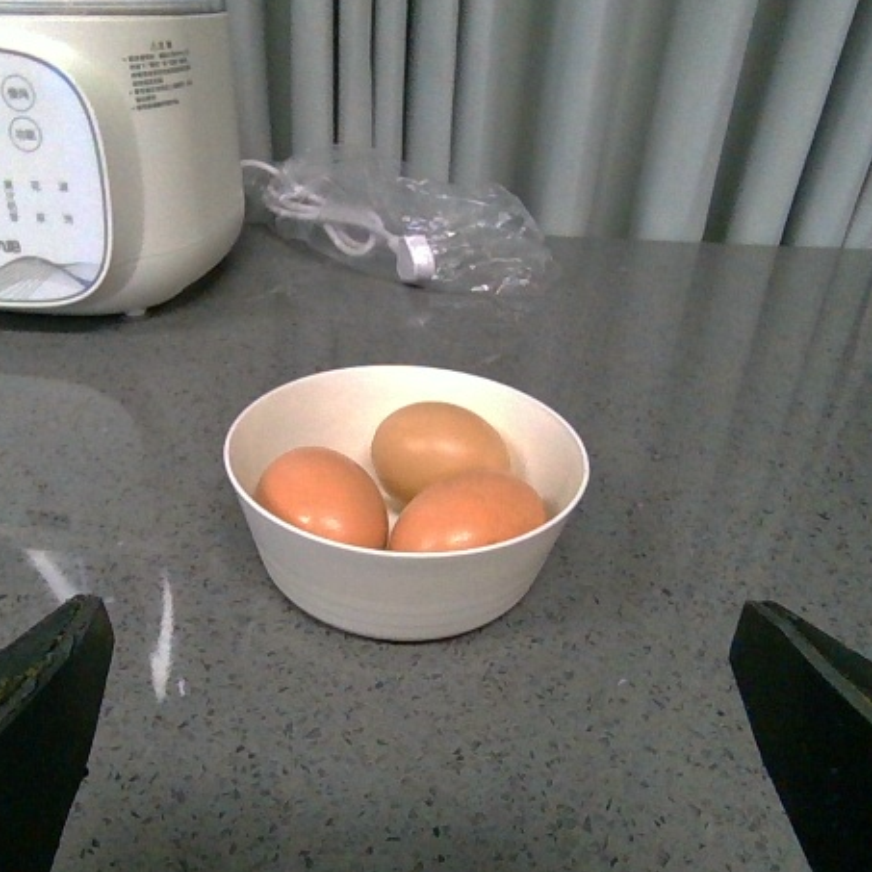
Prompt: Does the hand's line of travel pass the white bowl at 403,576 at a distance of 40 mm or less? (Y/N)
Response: N

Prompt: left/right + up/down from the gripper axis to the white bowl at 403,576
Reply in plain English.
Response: The in-plane displacement from the gripper axis to the white bowl at 403,576 amounts to 7 mm right and 65 mm down.

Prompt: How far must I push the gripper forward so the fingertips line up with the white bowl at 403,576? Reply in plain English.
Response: The forward offset of the white bowl at 403,576 from the gripper's fingertips along the gripper's pointing direction is 88 mm.

